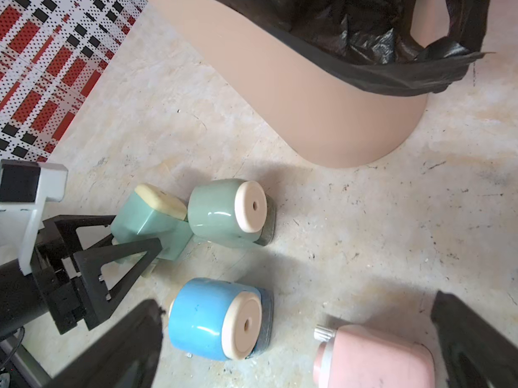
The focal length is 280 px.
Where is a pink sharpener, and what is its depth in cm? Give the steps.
Pixel: (374, 370)
Edge pixels: (313, 367), (434, 367)
Apparent size = 434 - 313 = 121 px
Real size ≈ 8.0 cm
Depth = focal length * real size / apparent size = 280 * 8.0 / 121 = 18.5 cm
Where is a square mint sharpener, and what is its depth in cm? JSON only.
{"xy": [147, 216], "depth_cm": 31.8}
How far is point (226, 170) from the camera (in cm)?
40.8
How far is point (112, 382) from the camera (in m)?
0.076
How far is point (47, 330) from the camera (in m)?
0.406
